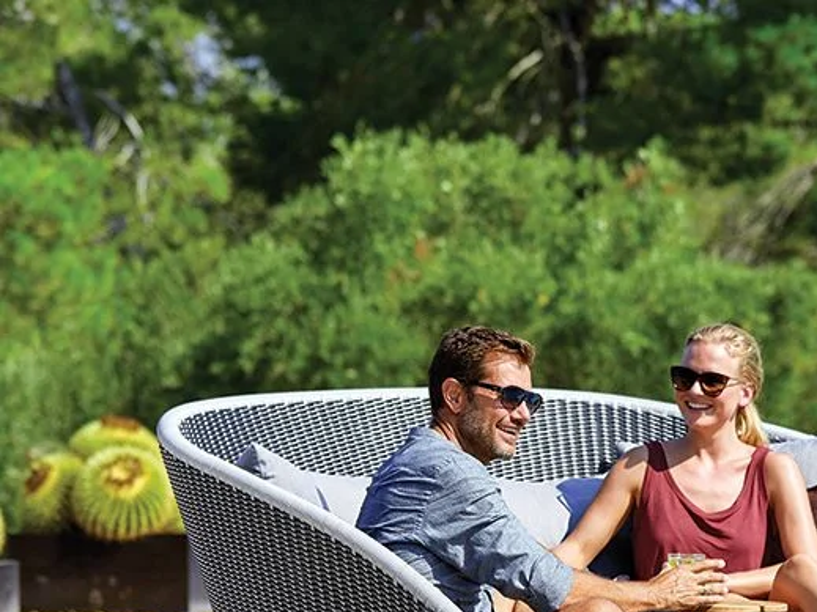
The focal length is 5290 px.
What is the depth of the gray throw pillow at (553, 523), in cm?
1176.5
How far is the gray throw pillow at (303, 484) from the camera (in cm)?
1106.1
